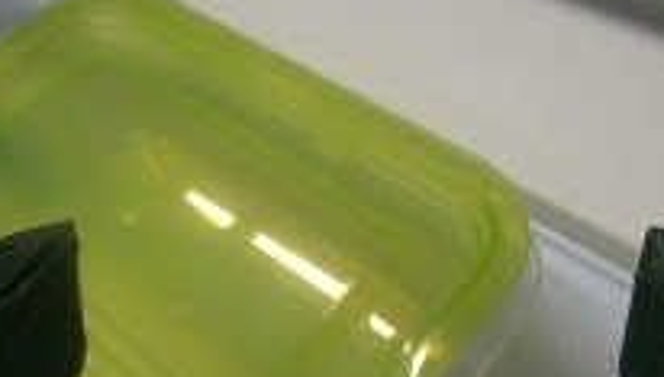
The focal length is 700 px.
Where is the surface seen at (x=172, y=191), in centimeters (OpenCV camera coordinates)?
(-5.0, 0.1, 21.7)

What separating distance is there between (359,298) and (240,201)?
50 mm

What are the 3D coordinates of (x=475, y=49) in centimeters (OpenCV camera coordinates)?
(4.5, -4.4, 22.9)

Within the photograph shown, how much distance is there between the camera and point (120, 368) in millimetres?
180

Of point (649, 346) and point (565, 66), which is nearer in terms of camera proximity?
point (649, 346)

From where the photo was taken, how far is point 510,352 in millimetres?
179

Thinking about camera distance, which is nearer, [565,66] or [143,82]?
[565,66]

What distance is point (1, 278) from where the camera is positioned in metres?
0.07

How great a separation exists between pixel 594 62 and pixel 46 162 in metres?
0.18

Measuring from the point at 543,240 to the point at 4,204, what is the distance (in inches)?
6.45

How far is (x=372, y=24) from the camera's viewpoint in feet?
0.79

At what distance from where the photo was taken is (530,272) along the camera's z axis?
19.3 centimetres

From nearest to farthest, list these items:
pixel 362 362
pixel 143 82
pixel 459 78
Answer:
pixel 362 362, pixel 459 78, pixel 143 82

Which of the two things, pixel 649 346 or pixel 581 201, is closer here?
pixel 649 346

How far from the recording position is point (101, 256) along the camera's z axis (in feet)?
0.67

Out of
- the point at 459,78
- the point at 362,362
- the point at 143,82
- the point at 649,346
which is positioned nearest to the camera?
the point at 649,346

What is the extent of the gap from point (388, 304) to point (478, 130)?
0.191 ft

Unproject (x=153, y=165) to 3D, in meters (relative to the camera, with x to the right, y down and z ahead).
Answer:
(-0.058, -0.007, 0.223)

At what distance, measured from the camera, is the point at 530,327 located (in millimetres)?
183

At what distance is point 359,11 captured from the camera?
24.5 cm

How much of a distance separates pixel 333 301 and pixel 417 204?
0.131ft

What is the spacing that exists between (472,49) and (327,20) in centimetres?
5.0

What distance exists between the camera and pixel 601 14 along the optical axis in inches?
9.26
